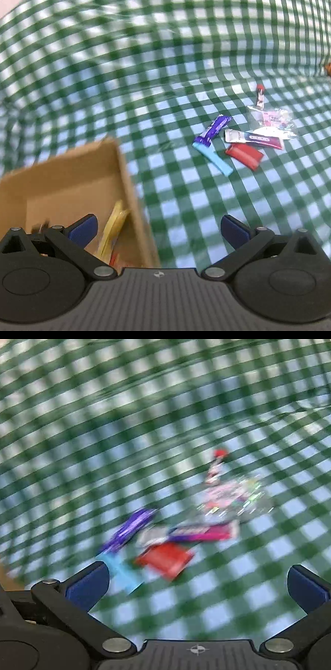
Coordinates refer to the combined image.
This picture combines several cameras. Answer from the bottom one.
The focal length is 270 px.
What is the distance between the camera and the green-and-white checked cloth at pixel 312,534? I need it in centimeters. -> 35.9cm
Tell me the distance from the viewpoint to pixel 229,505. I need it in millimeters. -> 464mm
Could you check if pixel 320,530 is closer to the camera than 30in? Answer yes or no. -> Yes
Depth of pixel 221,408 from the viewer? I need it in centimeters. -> 62.3cm
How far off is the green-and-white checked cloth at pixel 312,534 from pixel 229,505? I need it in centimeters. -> 15.3cm
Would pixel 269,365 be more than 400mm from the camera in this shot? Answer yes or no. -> Yes
